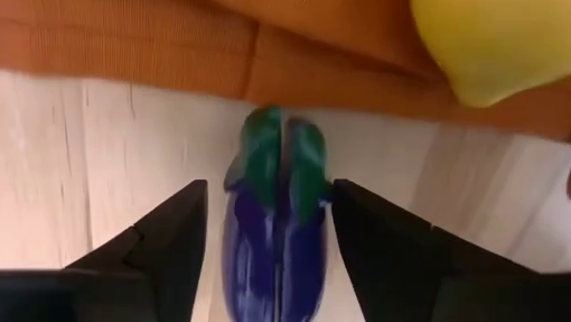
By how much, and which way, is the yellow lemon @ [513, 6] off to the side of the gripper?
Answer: 1.6 in right
